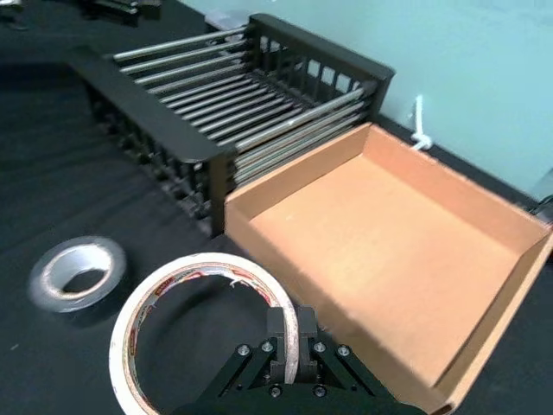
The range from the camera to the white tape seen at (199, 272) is 8 inches.
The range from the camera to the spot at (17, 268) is 10 inches.
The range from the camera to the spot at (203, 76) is 17 inches.
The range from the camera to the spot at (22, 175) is 12 inches.
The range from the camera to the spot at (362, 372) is 6 inches.
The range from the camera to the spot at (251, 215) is 12 inches.
